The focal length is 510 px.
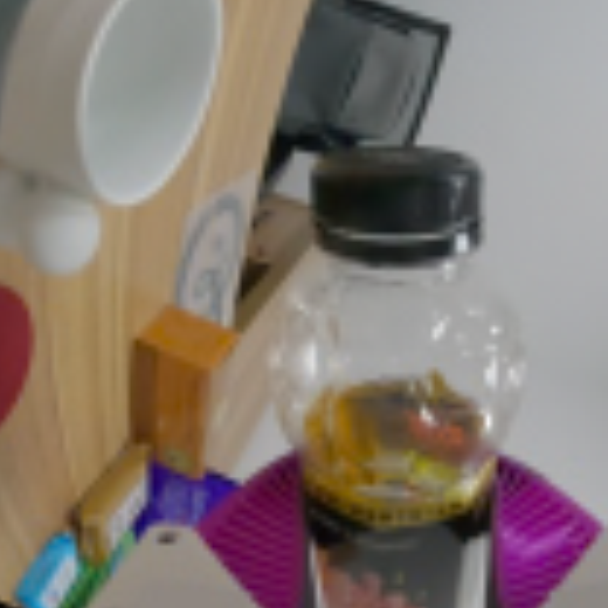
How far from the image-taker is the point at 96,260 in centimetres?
32.9

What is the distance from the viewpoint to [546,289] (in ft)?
5.387

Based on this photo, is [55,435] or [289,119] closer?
[55,435]

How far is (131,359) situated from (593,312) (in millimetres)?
1686

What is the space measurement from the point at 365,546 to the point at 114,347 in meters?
0.336

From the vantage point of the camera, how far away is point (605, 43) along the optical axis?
1209 mm

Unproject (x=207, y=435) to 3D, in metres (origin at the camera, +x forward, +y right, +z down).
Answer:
(0.469, -0.094, 0.124)

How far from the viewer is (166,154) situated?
0.641 ft

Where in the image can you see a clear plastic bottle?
(388, 342)

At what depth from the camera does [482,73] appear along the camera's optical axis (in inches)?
54.06

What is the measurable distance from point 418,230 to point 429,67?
129.6cm

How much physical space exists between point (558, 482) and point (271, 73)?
1.356m

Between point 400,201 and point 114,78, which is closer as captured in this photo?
point 400,201

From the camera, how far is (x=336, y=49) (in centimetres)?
106.1

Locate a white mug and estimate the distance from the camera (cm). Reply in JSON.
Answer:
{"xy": [84, 67], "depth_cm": 11.8}

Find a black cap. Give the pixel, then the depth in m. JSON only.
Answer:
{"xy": [400, 201], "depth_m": 0.088}

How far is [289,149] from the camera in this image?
4.145 feet

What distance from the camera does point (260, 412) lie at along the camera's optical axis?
4.216 ft

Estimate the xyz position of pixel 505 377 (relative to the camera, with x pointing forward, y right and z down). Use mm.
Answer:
(96, 40, 15)

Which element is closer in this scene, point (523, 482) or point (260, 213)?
point (523, 482)
